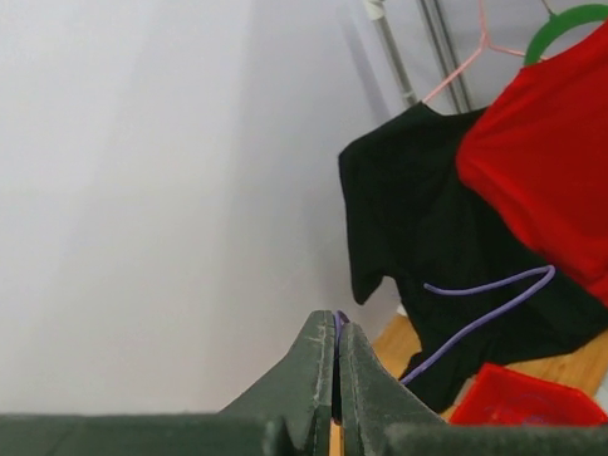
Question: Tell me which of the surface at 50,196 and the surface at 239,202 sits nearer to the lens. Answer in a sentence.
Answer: Of the surface at 50,196 and the surface at 239,202, nearest the camera position is the surface at 50,196.

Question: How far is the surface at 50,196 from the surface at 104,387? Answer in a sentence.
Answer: From the surface at 50,196 to the surface at 104,387 it is 25.4 centimetres.

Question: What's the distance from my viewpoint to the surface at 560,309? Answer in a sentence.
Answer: The surface at 560,309 has a depth from the camera of 79.0 centimetres.

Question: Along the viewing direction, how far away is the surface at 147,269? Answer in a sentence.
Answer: Looking through the camera, the surface at 147,269 is about 71.9 centimetres away.

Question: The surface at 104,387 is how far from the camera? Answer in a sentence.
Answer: The estimated depth of the surface at 104,387 from the camera is 70.7 centimetres.

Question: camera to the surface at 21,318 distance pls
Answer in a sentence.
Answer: From where the picture was taken, the surface at 21,318 is about 63.5 centimetres away.

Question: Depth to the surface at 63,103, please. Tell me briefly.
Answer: The surface at 63,103 is at a depth of 62.9 centimetres.

